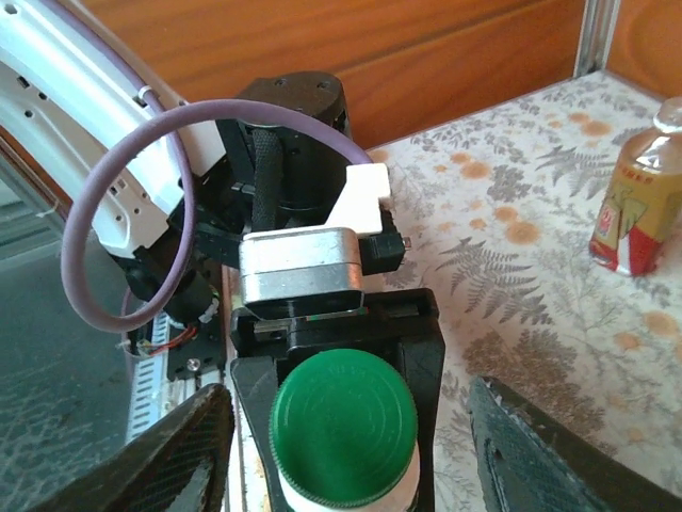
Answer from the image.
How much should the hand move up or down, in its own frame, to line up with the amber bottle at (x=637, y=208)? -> down 6 centimeters
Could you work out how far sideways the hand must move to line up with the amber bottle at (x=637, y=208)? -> right 27 centimeters
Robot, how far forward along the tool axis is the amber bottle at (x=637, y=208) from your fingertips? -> about 29 centimeters
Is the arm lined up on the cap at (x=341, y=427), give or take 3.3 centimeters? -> yes
